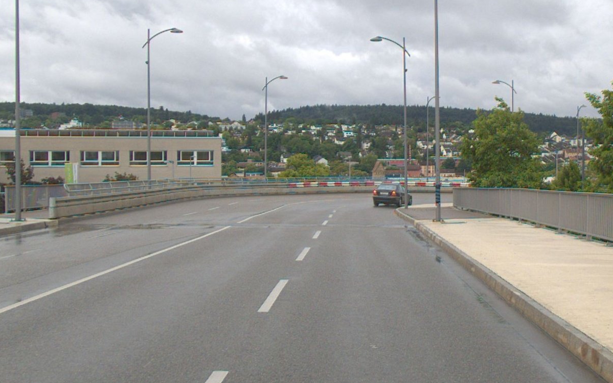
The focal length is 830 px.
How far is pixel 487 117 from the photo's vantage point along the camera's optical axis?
1508 inches

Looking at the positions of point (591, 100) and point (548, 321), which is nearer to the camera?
point (548, 321)

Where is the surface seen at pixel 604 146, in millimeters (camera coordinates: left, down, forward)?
(-10686, -1540, 28923)

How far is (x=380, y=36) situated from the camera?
141 ft

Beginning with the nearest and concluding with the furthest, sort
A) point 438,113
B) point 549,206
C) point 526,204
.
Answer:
point 549,206
point 526,204
point 438,113

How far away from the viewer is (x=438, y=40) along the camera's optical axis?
26.3 metres

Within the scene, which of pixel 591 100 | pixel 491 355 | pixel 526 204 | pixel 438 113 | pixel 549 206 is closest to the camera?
pixel 491 355

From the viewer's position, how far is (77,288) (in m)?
11.4

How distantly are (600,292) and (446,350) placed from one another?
3073 mm

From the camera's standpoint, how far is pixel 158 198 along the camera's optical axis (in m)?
43.2

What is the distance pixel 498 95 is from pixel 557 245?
2342 cm

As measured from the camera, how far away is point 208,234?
22.2 metres

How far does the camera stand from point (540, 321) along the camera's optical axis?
28.7ft

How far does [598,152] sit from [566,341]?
2199cm

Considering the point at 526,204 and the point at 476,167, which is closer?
the point at 526,204

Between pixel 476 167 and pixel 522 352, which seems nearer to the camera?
pixel 522 352

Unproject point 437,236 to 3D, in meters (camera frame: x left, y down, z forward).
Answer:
(-3.26, 1.06, 20.30)

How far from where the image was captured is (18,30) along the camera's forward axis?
2693 centimetres

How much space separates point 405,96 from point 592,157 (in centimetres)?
1486

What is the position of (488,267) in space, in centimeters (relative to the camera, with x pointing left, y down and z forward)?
(-282, 112, 1264)

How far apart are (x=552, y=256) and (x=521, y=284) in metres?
3.35

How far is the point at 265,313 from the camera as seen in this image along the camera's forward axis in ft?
30.7

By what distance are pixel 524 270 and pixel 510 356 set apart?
5083mm
